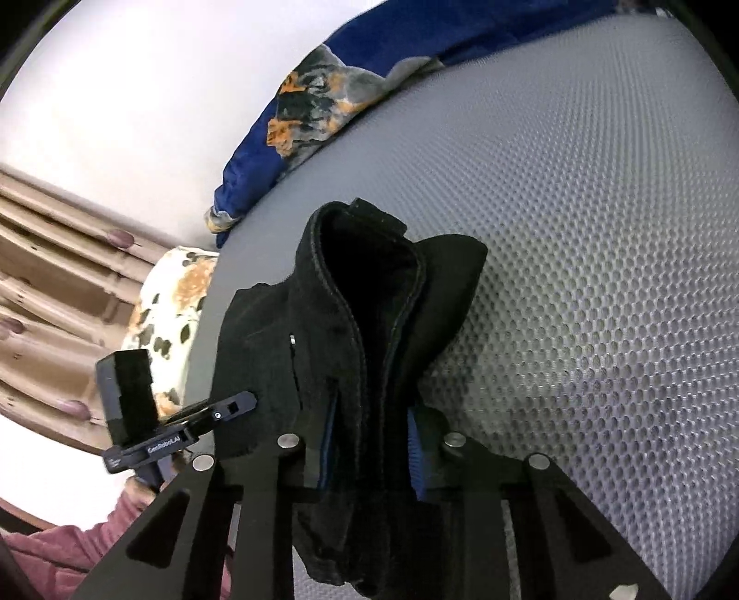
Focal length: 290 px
Please tell me the depth of pixel (x=563, y=449) as seen from the camera.
A: 25.4 cm
B: 9.1 cm
C: 42.5 cm
D: 15.2 cm
Answer: B: 9.1 cm
what depth is pixel (x=168, y=286) at
A: 71.2 cm
B: 310.6 cm
C: 116.4 cm
D: 190.1 cm
Answer: A: 71.2 cm
Next: pixel (x=481, y=147) or pixel (x=256, y=146), which is closer to the camera?
A: pixel (x=481, y=147)
B: pixel (x=256, y=146)
Answer: A: pixel (x=481, y=147)
Let me know the depth of pixel (x=486, y=377).
A: 12.9 cm
B: 55.7 cm
C: 26.8 cm
Answer: A: 12.9 cm
Report the point-to-point distance between pixel (x=491, y=262) and pixel (x=486, y=377).
A: 2.8 cm
B: 1.3 cm
C: 6.2 cm
D: 13.6 cm
Answer: C: 6.2 cm
Length of the straight line joining pixel (x=481, y=147) and pixel (x=188, y=135)?
A: 63.5 cm
B: 255.3 cm
C: 127.3 cm
Answer: A: 63.5 cm
